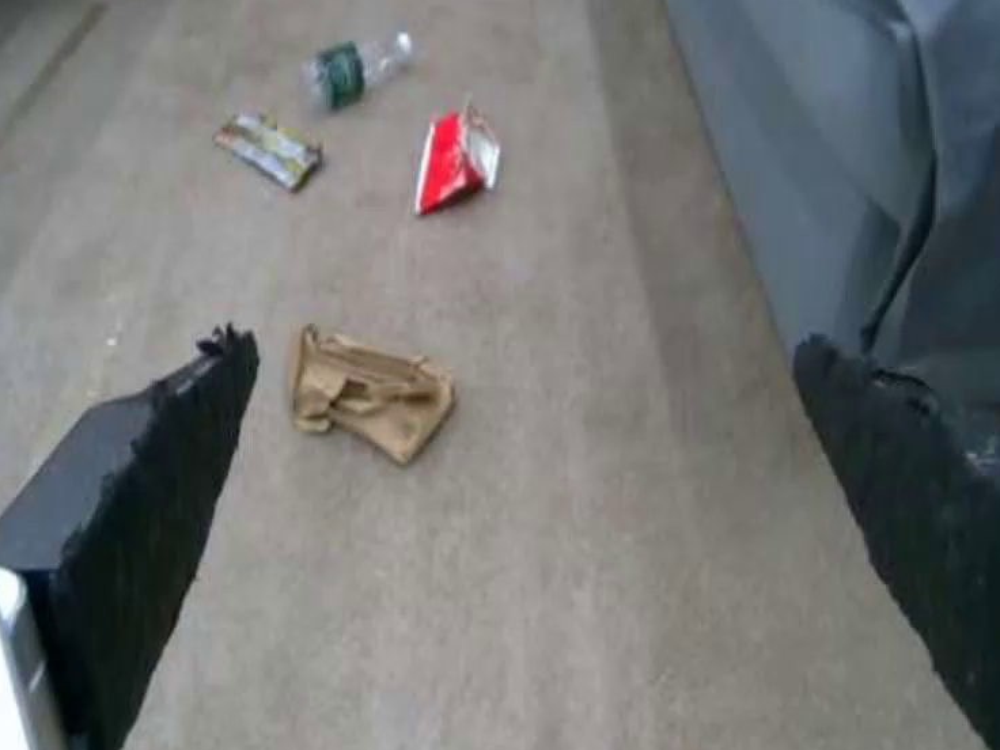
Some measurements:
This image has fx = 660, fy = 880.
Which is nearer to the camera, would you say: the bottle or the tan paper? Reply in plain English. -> Between the bottle and the tan paper, the one closer to the camera is the tan paper.
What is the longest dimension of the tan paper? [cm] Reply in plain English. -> The longest side of the tan paper is approximately 15.2 cm.
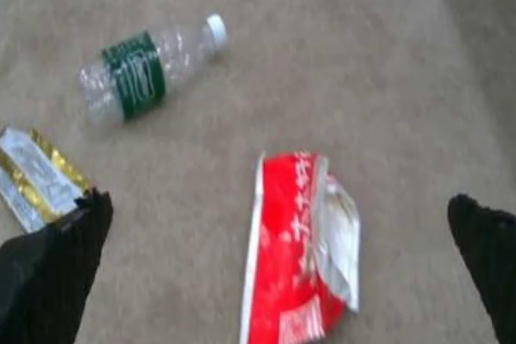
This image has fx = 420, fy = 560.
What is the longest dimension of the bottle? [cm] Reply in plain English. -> The longest side of the bottle is approximately 17.5 cm.
